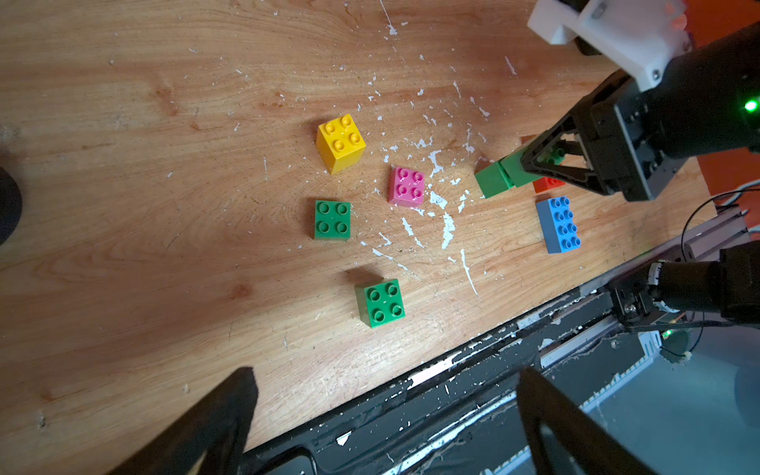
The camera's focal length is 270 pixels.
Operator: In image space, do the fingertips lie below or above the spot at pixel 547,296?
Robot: below
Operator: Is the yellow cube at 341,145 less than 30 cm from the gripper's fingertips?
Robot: yes
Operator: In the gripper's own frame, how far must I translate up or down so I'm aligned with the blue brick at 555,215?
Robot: down 4.2 cm
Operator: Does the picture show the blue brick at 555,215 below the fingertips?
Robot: no
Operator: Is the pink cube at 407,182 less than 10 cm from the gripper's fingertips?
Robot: no
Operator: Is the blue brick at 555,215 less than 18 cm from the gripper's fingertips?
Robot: no
